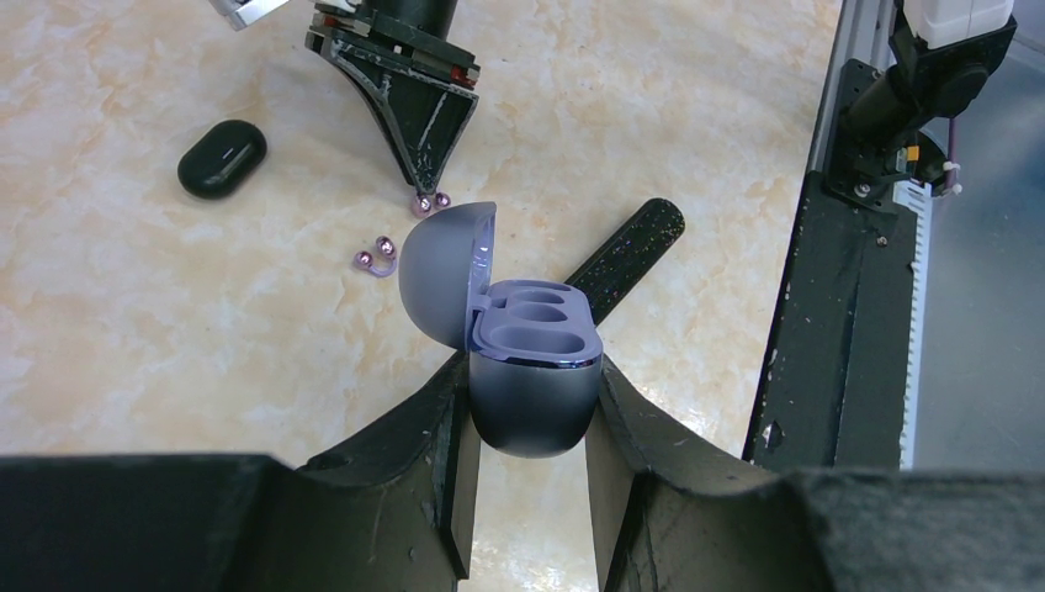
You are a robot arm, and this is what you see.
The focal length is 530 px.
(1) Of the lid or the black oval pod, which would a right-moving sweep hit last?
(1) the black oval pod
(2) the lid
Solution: (2) the lid
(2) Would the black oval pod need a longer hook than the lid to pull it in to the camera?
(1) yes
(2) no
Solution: (1) yes
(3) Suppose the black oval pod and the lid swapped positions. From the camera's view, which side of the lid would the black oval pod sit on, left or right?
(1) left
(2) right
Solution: (2) right
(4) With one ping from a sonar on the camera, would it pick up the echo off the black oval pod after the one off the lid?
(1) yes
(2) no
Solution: (1) yes
